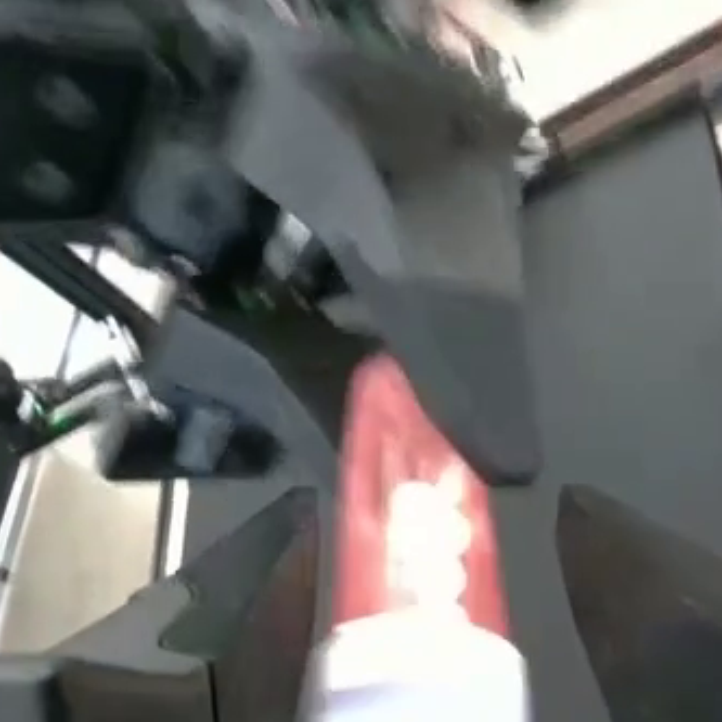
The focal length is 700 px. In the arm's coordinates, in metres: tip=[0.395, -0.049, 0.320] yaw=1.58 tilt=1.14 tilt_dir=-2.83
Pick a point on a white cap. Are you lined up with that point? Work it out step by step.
White cap: at (417, 675)
Going straight down, the gripper lands at: (437, 511)
Offset right in the picture ≈ -0.003 m
Offset up in the picture ≈ -0.026 m
Picture right, in the arm's axes = (cos(yaw), sin(yaw)) = (cos(1.58), sin(1.58)) = (-0.009, 1.000)
Picture up, in the arm's axes = (-sin(yaw), cos(yaw)) = (-1.000, -0.009)
Move = offset right × picture right + offset up × picture up = -0.003 × (-0.009, 1.000) + (-0.026) × (-1.000, -0.009) = (0.026, -0.003) m
Goal = tip + move = (0.395, -0.049) + (0.026, -0.003) = (0.421, -0.052) m
Length of the move = √(0.026² + (-0.003)²) = 0.026 m
Lined up (within 0.02 m)? 0.026 ≥ 0.02, so no
